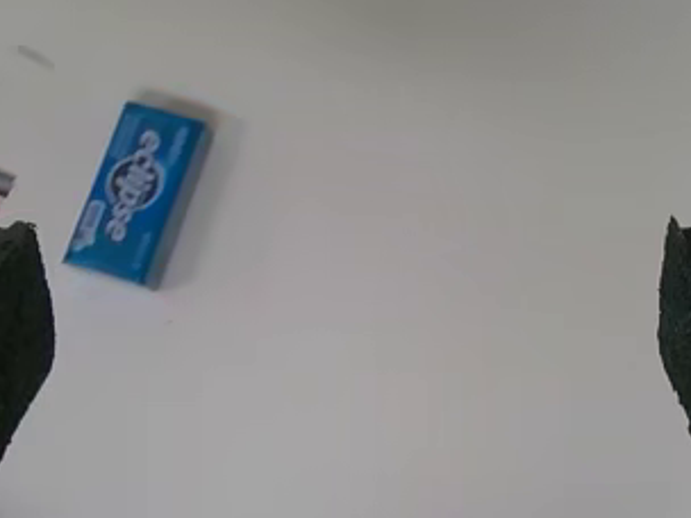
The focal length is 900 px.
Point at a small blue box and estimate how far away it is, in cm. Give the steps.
Pixel: (153, 155)
Edges: (110, 273), (167, 115)
Size in pixels = √((167 − 110)² + (273 − 115)²) = 168 px
Physical size ≈ 7.3 cm
Distance from the camera = focal length × physical size ÷ size in pixels = 900 × 7.3 ÷ 168 = 39.1 cm
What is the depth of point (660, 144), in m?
0.41
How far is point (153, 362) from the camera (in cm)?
38.7
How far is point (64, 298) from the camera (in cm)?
39.4
